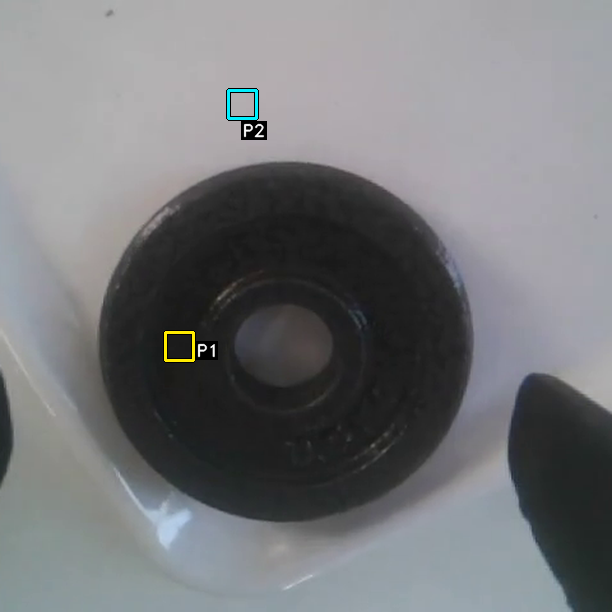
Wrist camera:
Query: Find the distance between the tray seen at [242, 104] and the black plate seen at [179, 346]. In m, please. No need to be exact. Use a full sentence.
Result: The real-world distance between the tray seen at [242, 104] and the black plate seen at [179, 346] is approximately 0.07 m.
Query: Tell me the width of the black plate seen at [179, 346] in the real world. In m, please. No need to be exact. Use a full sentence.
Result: To fit around the black plate seen at [179, 346], the fingers should spread 0.09 m.
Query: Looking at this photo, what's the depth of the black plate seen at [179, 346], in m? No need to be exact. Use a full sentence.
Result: Along the camera's viewing axis, the black plate seen at [179, 346] is 0.16 m out.
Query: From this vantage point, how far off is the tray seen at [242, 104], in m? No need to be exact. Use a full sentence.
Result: The z-distance from the camera to the tray seen at [242, 104] is 0.17 m.
